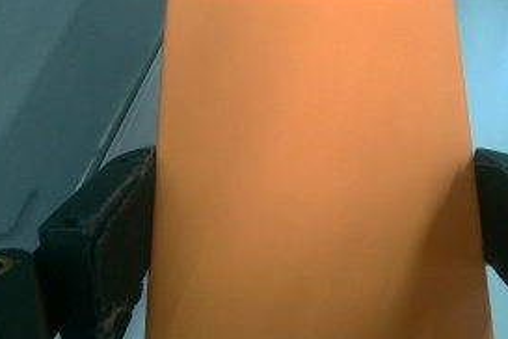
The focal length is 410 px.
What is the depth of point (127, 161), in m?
0.086
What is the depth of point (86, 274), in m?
0.062
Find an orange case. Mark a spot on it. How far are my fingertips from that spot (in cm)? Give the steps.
Where the fingertips would meet: pixel (315, 172), depth ≈ 11.4 cm
Orange case: pixel (317, 271), depth ≈ 8.4 cm
Forward = object depth - fingertip depth = 8.4 - 11.4 = -3.0 cm
Right of the fingertips ≈ -0.2 cm
Down from the fingertips ≈ 1.9 cm
Total distance = sqrt(forward^2 + right^2 + down^2) = sqrt((-3.0)^2 + (-0.2)^2 + 1.9^2) = 3.6 cm
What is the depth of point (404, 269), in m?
0.085
